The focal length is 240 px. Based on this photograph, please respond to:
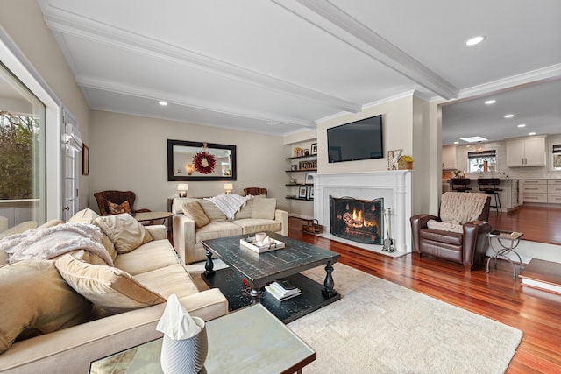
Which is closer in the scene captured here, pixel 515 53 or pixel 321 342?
pixel 321 342

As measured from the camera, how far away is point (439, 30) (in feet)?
7.32

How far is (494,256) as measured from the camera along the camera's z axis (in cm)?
318

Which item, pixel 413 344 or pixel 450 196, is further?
pixel 450 196

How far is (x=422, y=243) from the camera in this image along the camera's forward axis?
130 inches

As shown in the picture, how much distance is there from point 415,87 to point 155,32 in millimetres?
3367

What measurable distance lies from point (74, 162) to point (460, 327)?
14.1 ft

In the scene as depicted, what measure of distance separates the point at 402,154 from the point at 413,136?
31 centimetres

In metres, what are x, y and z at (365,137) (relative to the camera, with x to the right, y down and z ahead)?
(1.52, -0.89, 4.20)

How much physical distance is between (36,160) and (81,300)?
1.84 meters

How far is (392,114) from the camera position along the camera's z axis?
12.7 feet

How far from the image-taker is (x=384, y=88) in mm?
3531

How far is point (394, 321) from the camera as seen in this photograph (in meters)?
1.88

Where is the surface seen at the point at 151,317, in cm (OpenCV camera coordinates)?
(-55, 56, 100)

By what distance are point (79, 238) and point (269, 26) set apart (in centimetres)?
223

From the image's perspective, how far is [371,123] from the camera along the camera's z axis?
4.11 m

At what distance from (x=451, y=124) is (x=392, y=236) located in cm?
365

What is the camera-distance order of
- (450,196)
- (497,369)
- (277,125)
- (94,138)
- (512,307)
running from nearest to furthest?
(497,369)
(512,307)
(450,196)
(94,138)
(277,125)

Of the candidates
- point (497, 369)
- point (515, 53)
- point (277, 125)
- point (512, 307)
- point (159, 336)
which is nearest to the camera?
point (159, 336)

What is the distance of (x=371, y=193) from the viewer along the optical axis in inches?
162

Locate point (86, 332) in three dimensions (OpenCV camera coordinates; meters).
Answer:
(-0.74, 0.55, 0.89)

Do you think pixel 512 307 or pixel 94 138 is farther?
pixel 94 138

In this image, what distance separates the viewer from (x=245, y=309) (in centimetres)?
123
